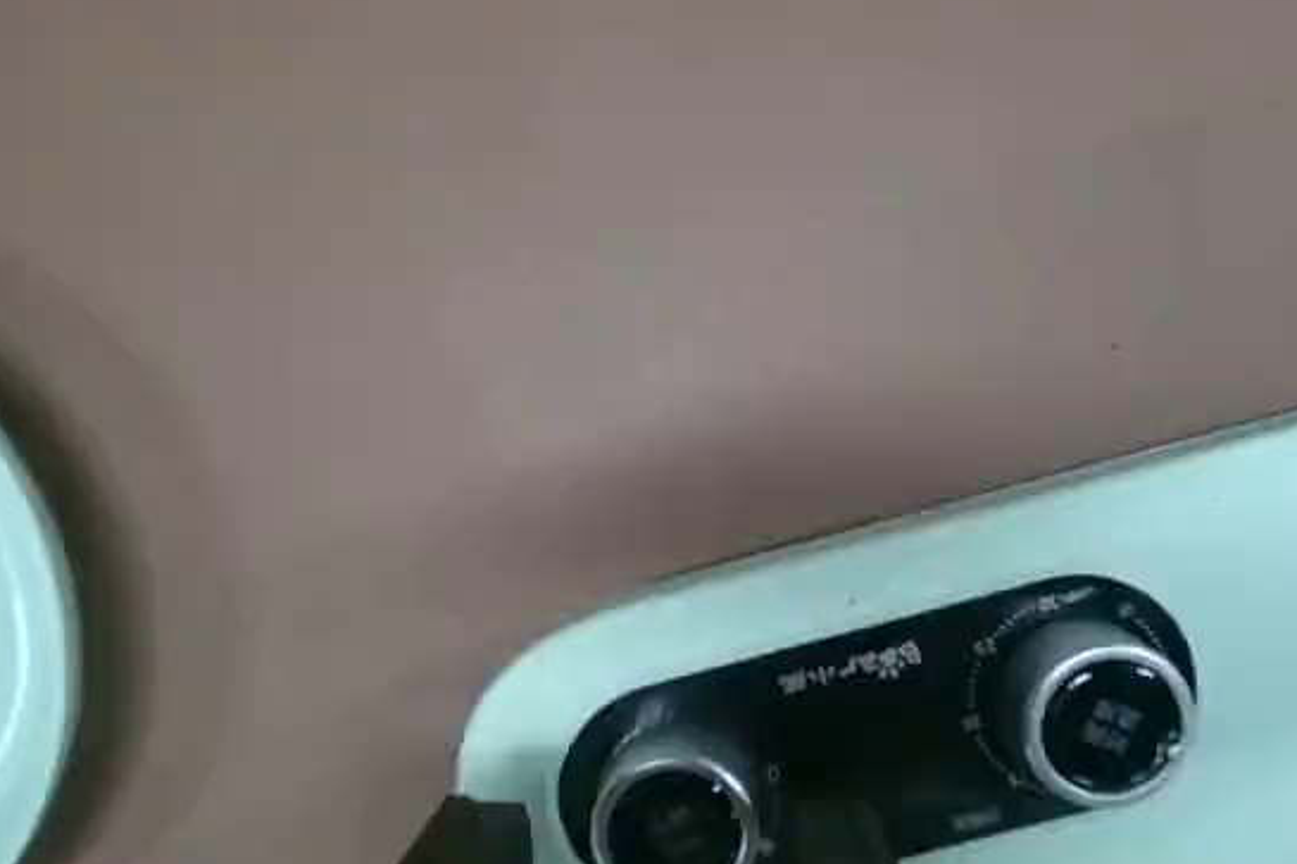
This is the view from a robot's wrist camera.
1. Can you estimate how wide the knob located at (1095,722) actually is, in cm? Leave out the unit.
3.4
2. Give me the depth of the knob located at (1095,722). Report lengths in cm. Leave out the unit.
17.0
